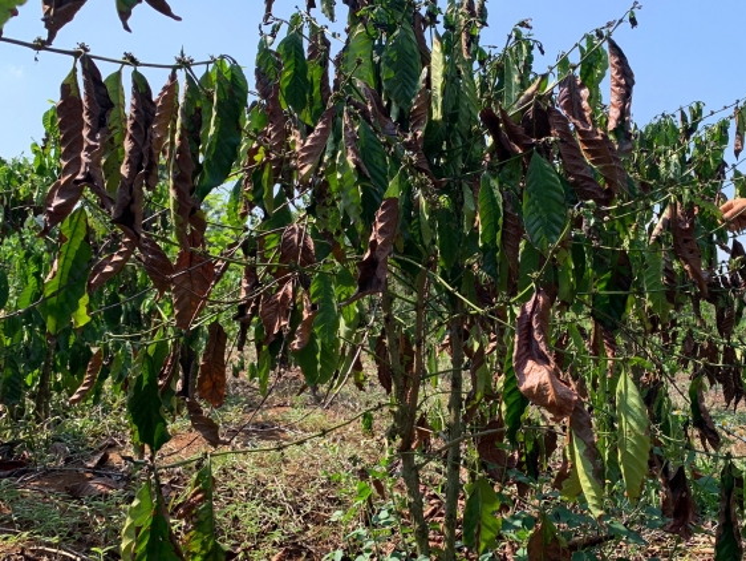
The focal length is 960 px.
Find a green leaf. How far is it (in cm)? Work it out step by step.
Position in the image: (223, 126)
Edge pixels: (206, 197), (234, 65)
Apparent size = sqrt((234 - 206)^2 + (197 - 65)^2) = 135 px
True size ≈ 22.5 cm
Depth = focal length * true size / apparent size = 960 * 22.5 / 135 = 160.0 cm
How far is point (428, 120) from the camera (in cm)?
188.4
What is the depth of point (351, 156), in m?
1.630
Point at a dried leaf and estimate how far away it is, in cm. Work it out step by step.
Position in the image: (136, 158)
Edge pixels: (128, 234), (144, 77)
Apparent size = sqrt((144 - 128)^2 + (234 - 77)^2) = 158 px
True size ≈ 23.4 cm
Depth = focal length * true size / apparent size = 960 * 23.4 / 158 = 142.2 cm
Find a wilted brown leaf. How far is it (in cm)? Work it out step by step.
Position in the image: (68, 154)
Edge pixels: (47, 233), (74, 68)
Apparent size = sqrt((74 - 47)^2 + (233 - 68)^2) = 167 px
True size ≈ 24.4 cm
Depth = focal length * true size / apparent size = 960 * 24.4 / 167 = 140.3 cm
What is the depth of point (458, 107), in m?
1.933
